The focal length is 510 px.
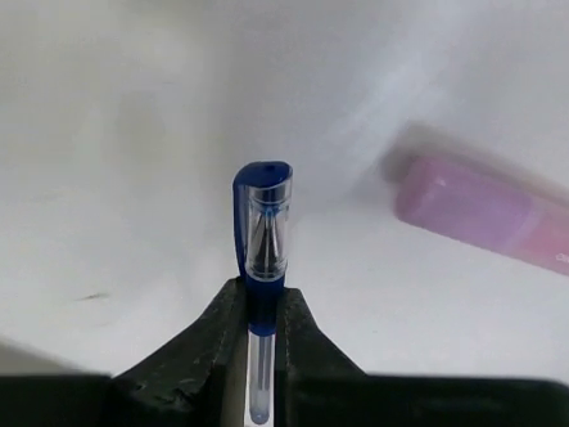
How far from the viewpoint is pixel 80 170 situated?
17.3cm

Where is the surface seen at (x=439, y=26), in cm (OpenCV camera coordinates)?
(4.5, -5.4, 14.9)

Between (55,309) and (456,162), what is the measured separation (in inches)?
6.77

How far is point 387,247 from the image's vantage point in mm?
198

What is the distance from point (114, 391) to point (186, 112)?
0.132m

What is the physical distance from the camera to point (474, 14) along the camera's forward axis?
14.7 centimetres

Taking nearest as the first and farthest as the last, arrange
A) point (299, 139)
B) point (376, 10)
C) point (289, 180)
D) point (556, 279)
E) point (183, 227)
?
1. point (289, 180)
2. point (376, 10)
3. point (299, 139)
4. point (183, 227)
5. point (556, 279)

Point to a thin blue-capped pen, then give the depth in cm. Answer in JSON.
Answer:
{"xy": [262, 218], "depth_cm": 12.0}

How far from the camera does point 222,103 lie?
16.1cm

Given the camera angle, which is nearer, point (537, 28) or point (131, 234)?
point (537, 28)

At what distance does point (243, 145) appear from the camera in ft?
0.556

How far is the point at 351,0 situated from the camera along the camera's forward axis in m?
0.144

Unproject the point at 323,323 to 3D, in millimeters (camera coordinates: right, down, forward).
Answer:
(17, 49, 223)

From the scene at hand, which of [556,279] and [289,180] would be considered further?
[556,279]

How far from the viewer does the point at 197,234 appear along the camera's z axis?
19.1cm

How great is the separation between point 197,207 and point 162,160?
2.2 cm

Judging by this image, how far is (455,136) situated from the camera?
6.68 inches

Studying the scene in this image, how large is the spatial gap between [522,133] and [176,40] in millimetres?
115
